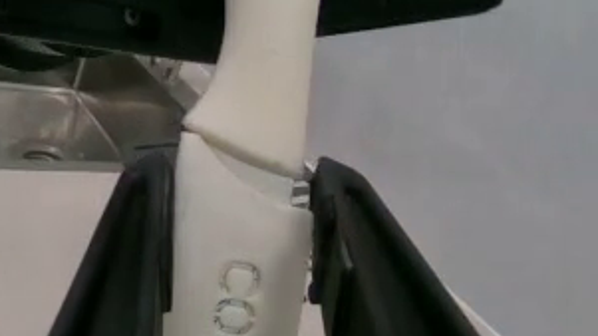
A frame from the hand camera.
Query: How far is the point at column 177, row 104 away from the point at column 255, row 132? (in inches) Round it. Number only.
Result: 44
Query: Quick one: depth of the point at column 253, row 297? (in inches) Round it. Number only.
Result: 4
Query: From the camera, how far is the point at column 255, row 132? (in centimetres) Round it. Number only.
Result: 11
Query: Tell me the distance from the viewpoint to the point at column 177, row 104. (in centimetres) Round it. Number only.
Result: 119
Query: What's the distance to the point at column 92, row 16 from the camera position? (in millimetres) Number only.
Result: 158
